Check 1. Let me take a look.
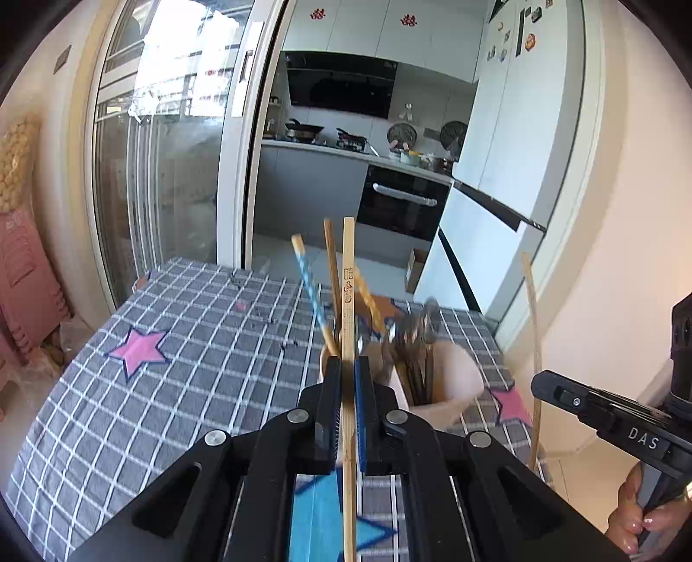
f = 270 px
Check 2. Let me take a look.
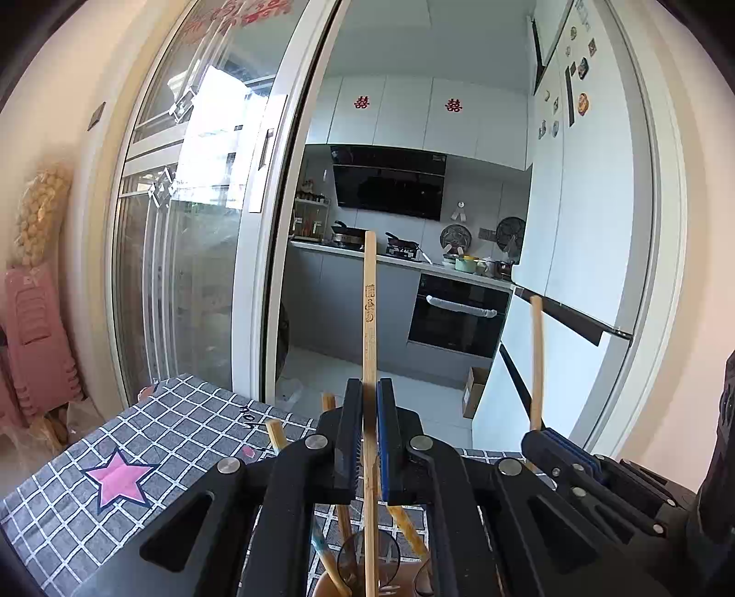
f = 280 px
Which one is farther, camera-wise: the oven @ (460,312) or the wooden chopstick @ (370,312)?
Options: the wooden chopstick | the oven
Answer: the oven
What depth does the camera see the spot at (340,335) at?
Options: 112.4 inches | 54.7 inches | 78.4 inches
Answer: 78.4 inches
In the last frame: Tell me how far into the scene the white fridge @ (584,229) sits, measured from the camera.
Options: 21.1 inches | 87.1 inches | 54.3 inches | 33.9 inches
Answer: 21.1 inches
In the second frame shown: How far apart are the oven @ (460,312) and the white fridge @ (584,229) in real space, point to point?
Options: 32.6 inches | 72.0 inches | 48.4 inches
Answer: 48.4 inches
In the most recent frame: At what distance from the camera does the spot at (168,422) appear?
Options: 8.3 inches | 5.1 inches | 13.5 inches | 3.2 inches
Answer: 13.5 inches
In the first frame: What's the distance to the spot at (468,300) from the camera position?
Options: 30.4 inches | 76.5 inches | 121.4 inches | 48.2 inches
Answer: 30.4 inches
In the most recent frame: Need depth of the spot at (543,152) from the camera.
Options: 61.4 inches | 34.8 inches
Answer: 34.8 inches
